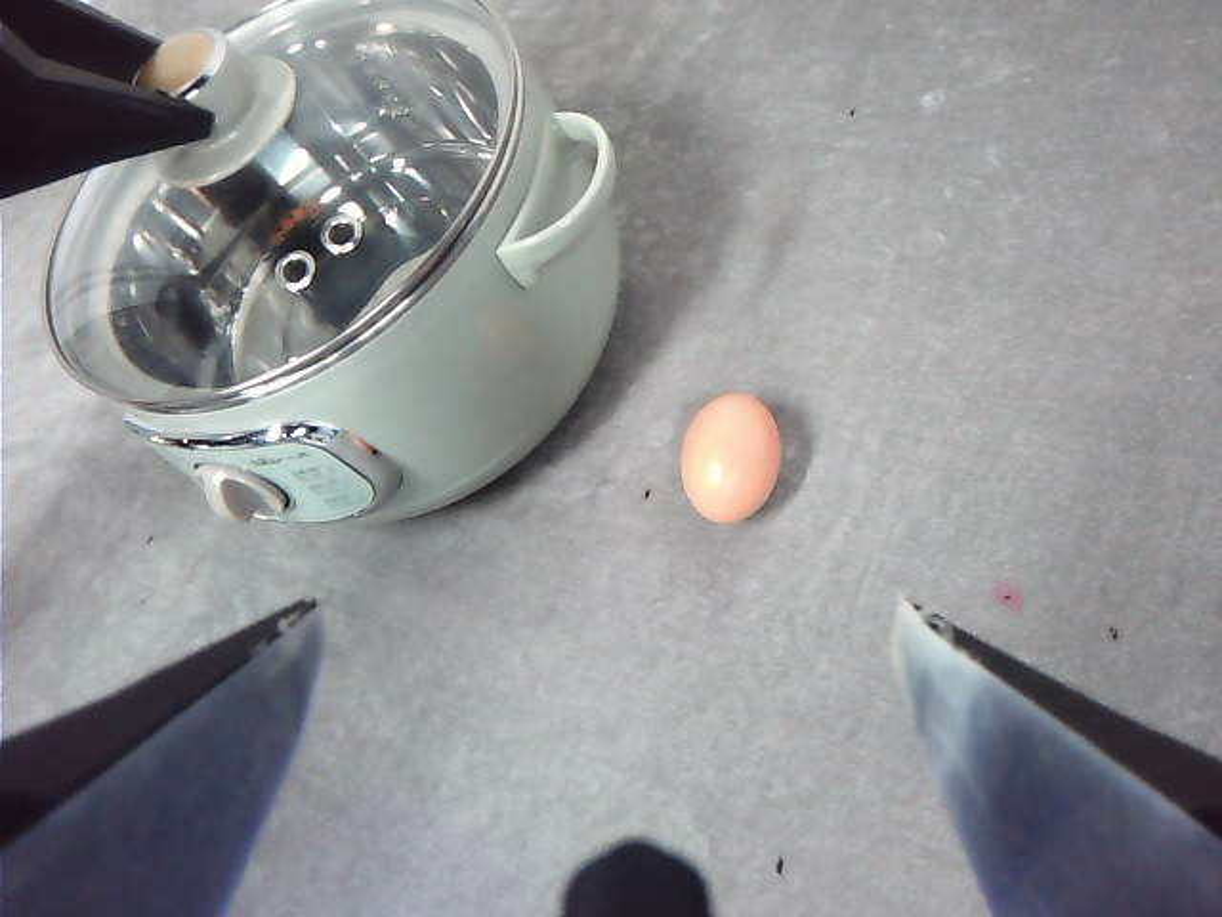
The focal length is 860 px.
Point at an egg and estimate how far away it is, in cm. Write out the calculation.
Pixel: (732, 455)
Edges: (731, 392), (731, 524)
Apparent size = 524 - 392 = 132 px
Real size ~ 5.7 cm
Depth = focal length * real size / apparent size = 860 * 5.7 / 132 = 37.1 cm
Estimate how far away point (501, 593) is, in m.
0.404
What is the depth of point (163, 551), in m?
0.485
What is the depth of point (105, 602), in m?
0.483
